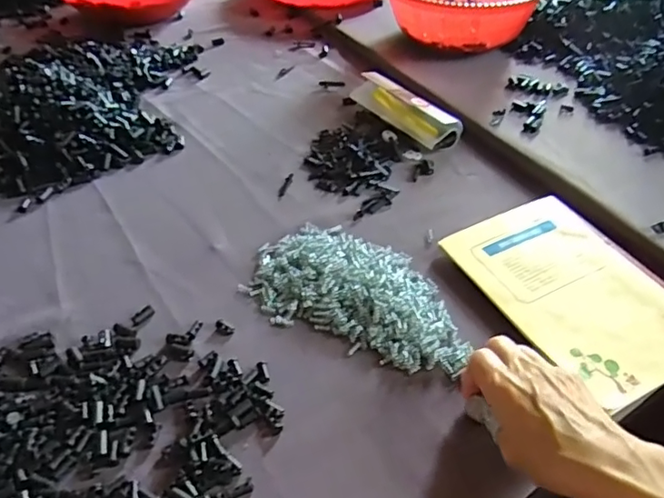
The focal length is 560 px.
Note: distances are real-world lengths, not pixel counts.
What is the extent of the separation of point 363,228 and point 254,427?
23.1cm

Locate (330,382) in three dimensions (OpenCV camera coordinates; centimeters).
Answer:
(-0.1, 10.1, 42.8)

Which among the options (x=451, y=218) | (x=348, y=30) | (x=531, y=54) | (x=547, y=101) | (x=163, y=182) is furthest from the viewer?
(x=348, y=30)

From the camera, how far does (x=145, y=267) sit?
0.531 metres

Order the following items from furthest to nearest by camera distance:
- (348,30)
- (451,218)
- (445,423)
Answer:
(348,30) > (451,218) > (445,423)

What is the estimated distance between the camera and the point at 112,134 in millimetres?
670

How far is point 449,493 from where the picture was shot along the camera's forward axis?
35.8cm

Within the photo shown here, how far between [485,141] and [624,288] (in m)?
0.250

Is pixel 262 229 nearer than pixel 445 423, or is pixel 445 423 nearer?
pixel 445 423

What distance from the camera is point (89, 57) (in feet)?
2.639

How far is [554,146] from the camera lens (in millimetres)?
624

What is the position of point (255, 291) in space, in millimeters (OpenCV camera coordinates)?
(-66, 37, 499)

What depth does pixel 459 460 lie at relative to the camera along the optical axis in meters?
0.377

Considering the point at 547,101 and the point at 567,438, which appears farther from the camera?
the point at 547,101

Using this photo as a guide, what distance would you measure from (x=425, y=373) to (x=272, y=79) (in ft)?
1.732

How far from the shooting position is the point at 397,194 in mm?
592

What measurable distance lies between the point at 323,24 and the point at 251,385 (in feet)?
2.234

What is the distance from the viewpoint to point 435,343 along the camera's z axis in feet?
1.445

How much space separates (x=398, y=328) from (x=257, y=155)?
1.015ft

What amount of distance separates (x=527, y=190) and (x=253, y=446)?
0.381 m

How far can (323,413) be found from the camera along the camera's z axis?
0.409 meters

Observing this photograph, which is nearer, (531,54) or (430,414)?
(430,414)

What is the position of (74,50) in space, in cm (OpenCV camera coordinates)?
(-35.6, -27.5, 80.9)
